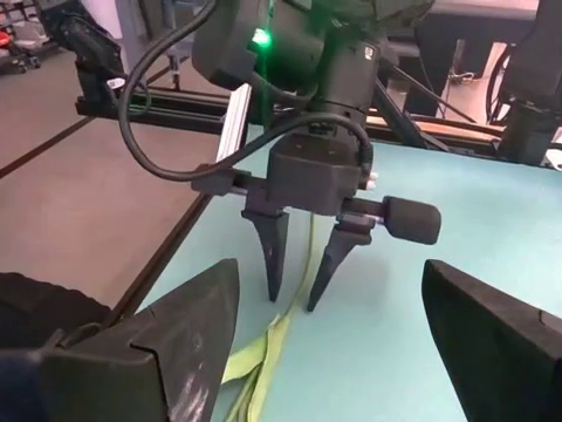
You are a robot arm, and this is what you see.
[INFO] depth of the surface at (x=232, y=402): 24 centimetres
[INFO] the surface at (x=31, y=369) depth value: 3 centimetres
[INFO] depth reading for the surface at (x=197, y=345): 7 centimetres
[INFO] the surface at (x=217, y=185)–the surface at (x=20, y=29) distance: 366 centimetres
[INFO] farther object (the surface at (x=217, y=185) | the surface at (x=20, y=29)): The surface at (x=20, y=29)
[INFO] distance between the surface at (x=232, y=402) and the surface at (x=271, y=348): 4 centimetres
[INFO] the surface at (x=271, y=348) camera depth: 26 centimetres
